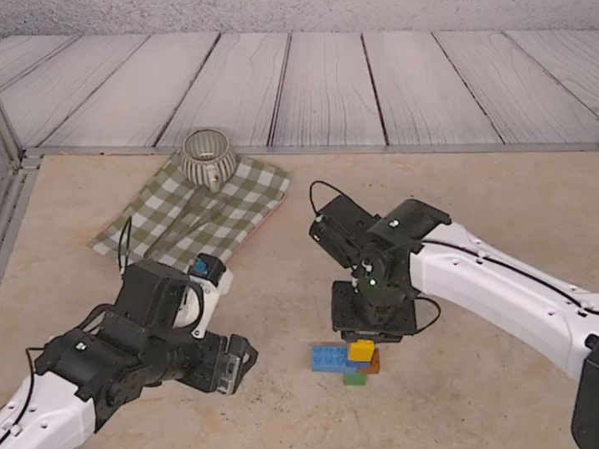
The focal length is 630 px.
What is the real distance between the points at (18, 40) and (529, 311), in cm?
93.4
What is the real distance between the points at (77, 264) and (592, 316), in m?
0.815
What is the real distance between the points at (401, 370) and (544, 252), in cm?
34.4
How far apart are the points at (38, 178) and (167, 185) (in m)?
0.256
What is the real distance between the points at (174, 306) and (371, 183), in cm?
62.6
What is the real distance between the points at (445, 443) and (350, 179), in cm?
50.7
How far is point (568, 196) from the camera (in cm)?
117.1
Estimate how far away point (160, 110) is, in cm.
120.8
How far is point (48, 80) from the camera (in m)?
1.155
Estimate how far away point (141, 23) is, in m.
1.069
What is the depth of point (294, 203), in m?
1.150
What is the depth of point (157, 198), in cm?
115.2
